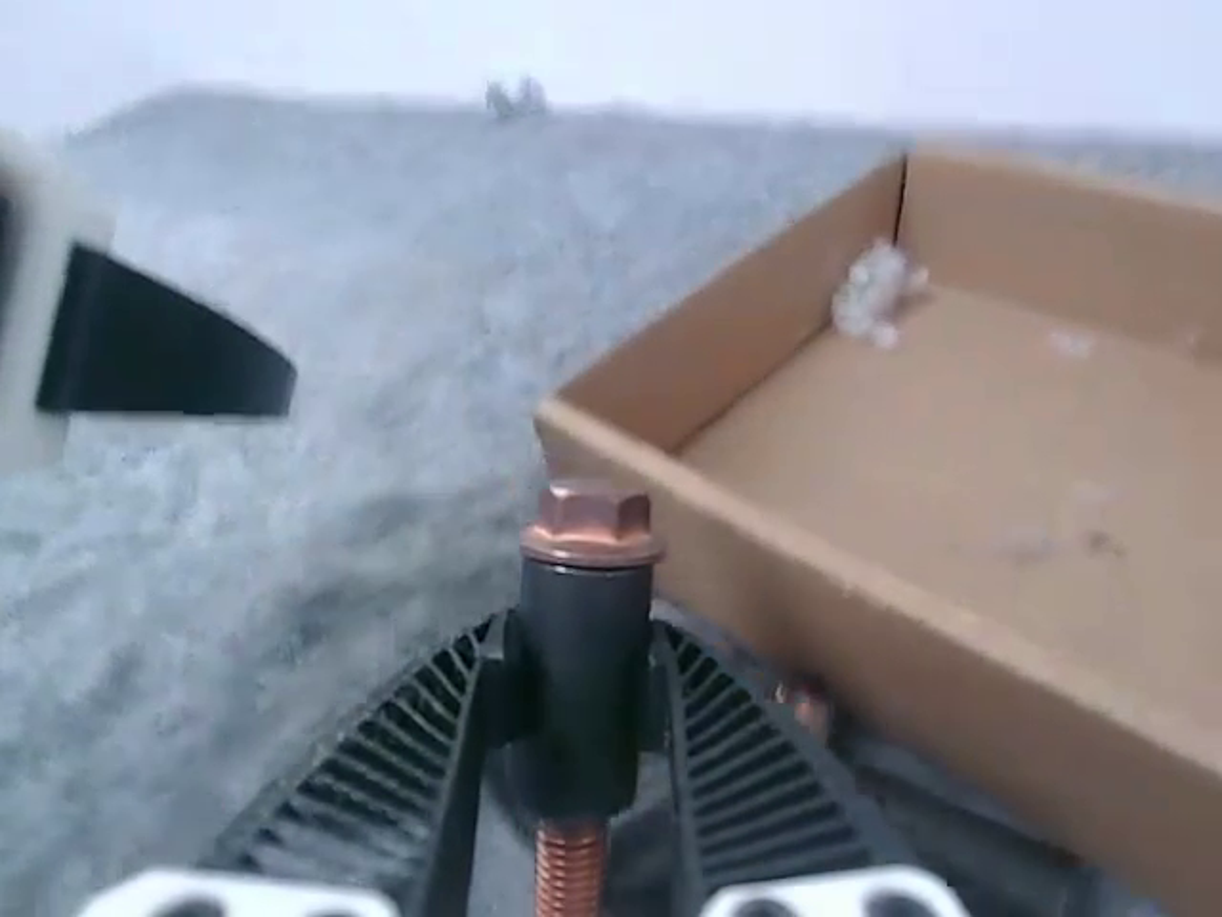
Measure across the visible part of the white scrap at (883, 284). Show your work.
Actual size ~ 3.0 cm
Edges: (855, 337), (902, 251)
Apparent size = sqrt((902 - 855)**2 + (337 - 251)**2) = 98 px
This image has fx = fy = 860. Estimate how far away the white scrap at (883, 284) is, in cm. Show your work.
Distance from the camera = focal length * actual size / apparent size = 860 * 3.0 / 98 = 26.3 cm
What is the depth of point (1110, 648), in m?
0.164
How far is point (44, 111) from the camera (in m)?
0.815
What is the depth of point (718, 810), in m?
0.085
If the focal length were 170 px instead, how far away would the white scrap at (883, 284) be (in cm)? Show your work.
Distance from the camera = focal length * actual size / apparent size = 170 * 3.0 / 98 = 5.2 cm
